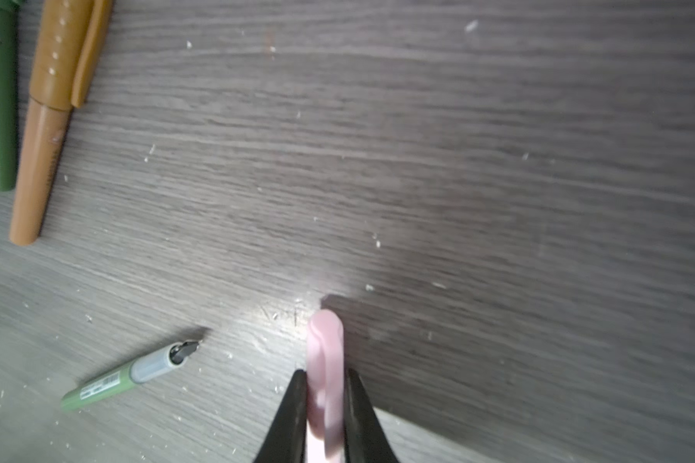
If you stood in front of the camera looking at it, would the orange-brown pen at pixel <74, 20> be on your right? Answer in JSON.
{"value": "yes"}

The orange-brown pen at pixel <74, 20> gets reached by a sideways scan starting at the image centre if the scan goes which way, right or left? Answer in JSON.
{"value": "left"}

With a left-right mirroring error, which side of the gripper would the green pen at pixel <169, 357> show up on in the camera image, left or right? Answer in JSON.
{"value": "right"}

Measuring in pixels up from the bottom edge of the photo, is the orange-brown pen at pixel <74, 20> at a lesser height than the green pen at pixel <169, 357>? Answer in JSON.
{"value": "no"}

